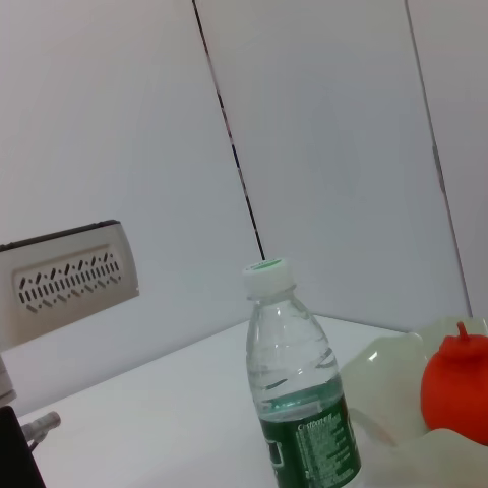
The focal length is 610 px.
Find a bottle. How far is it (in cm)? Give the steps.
Location: (293, 371)
Edges: (251, 388), (337, 367)
Span in the image = sqrt((337 - 251)^2 + (388 - 367)^2) = 89 px
Physical span: about 5.7 cm
Distance = focal length * physical span / span in the image = 610 * 5.7 / 89 = 39.1 cm
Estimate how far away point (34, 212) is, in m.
0.79
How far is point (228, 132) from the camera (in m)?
0.92
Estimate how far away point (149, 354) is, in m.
0.88
